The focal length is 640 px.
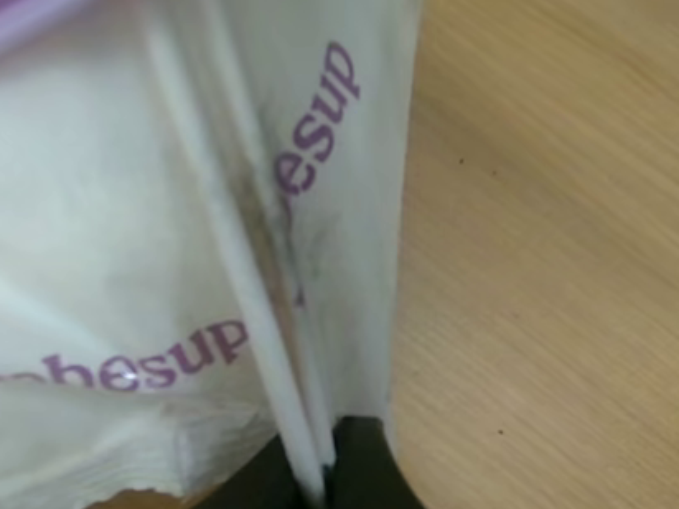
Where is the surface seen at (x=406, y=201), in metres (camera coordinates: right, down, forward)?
(0.020, -0.016, 0.194)

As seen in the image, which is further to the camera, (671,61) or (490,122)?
(671,61)

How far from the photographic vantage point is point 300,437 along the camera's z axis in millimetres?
108

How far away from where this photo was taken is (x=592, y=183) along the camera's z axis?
0.217m

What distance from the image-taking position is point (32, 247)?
13.8cm

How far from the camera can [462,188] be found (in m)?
0.202

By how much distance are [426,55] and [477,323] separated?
10.4 cm

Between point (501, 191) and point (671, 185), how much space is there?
2.90 inches

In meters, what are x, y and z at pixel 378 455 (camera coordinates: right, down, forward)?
(0.006, 0.033, 0.103)

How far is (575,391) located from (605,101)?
4.91 inches

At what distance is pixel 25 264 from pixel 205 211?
0.040 m

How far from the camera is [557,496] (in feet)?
0.516

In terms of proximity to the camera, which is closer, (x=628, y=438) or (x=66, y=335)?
(x=66, y=335)

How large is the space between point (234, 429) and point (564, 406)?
0.299 ft

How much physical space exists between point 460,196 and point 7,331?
12.7 centimetres

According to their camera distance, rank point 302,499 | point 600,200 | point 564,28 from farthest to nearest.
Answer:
point 564,28, point 600,200, point 302,499

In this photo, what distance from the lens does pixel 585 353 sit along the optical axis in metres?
0.181

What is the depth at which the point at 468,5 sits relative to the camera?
24.9 cm

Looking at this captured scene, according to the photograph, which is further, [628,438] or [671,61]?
[671,61]

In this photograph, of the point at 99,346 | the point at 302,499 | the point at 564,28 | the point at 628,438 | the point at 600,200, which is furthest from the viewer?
the point at 564,28

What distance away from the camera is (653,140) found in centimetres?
23.7

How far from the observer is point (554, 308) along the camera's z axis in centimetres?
18.7

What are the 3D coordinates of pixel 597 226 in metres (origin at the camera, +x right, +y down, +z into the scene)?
(0.086, -0.010, 0.207)
